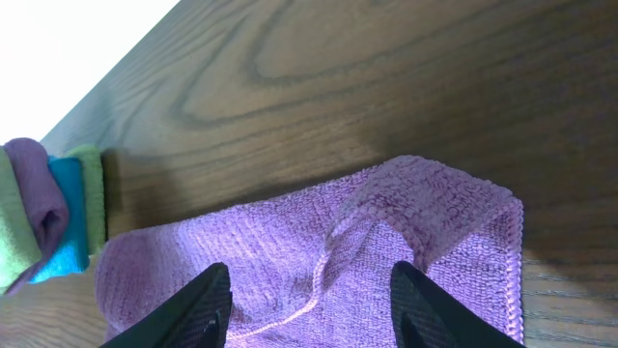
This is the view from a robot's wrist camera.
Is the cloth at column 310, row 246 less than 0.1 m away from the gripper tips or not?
Yes

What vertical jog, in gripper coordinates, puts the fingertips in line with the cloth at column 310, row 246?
Down by 0.027 m

